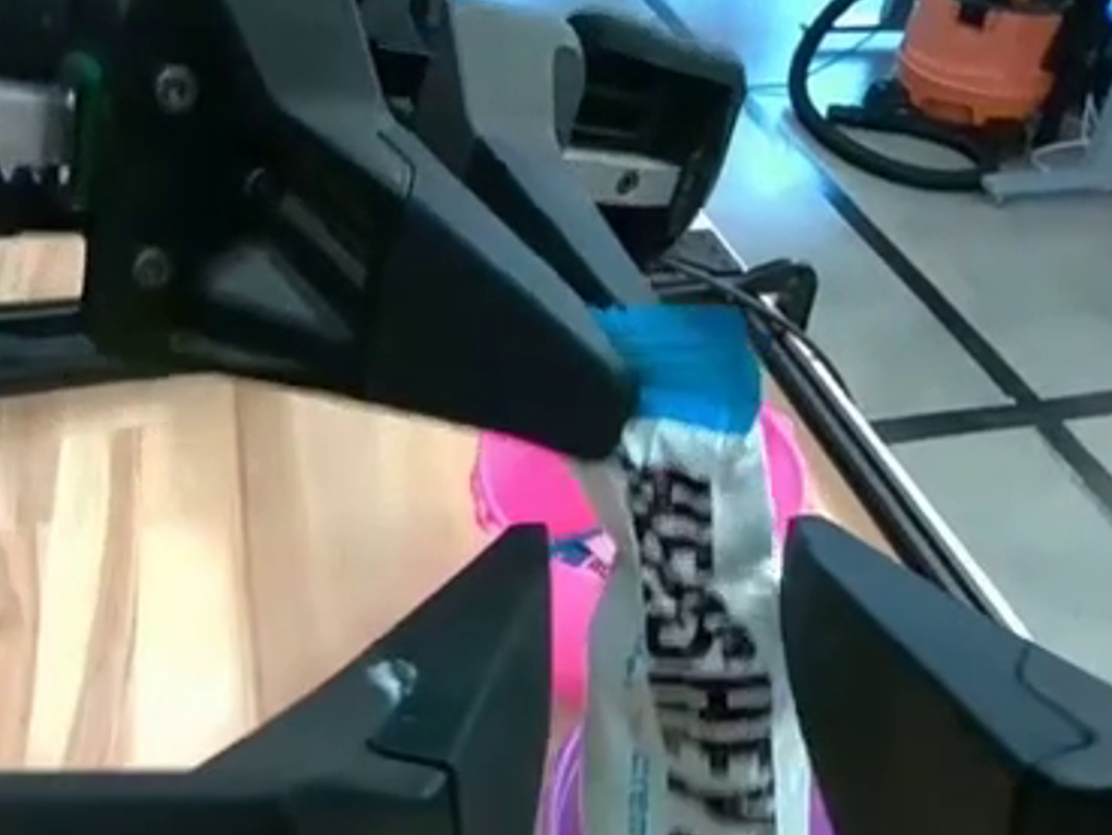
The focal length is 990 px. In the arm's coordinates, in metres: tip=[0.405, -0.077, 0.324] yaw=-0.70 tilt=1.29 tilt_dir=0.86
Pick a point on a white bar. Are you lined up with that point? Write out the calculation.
White bar: at (691, 685)
Where the gripper would land if lowered vertically: (691, 577)
Error right in the picture: about 0.000 m
Error up in the picture: about -0.006 m
Picture right, in the arm's axes = (cos(yaw), sin(yaw)) = (cos(-0.70), sin(-0.70)) = (0.765, -0.644)
Picture up, in the arm's axes = (-sin(yaw), cos(yaw)) = (0.644, 0.765)
Move = error right * picture right + error up * picture up = 0.000 * (0.765, -0.644) + (-0.006) * (0.644, 0.765) = (-0.004, -0.005) m
Target = tip + move = (0.405, -0.077) + (-0.004, -0.005) = (0.401, -0.082) m
Distance to move = sqrt((-0.004)^2 + (-0.005)^2) = 0.006 m
Lined up (within 0.02 m)? 0.006 < 0.02, so yes
